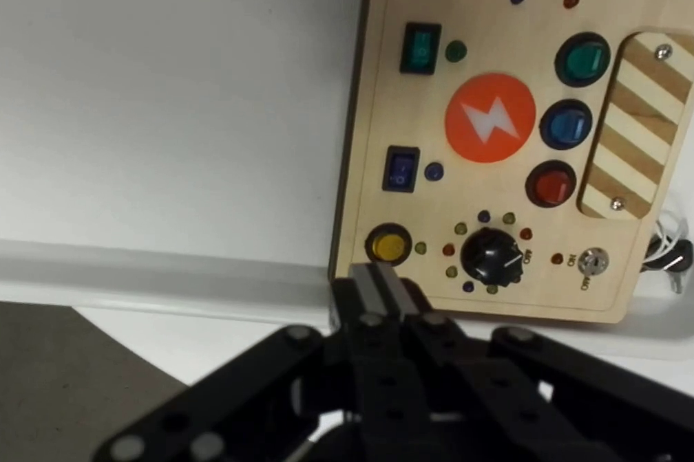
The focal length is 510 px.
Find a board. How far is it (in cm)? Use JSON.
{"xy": [565, 295], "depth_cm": 25.8}
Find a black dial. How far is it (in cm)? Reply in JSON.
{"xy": [491, 256], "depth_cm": 24.5}
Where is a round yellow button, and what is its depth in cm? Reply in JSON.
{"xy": [388, 245], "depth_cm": 25.5}
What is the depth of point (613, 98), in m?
0.226
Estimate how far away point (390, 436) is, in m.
0.082
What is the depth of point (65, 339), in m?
1.087
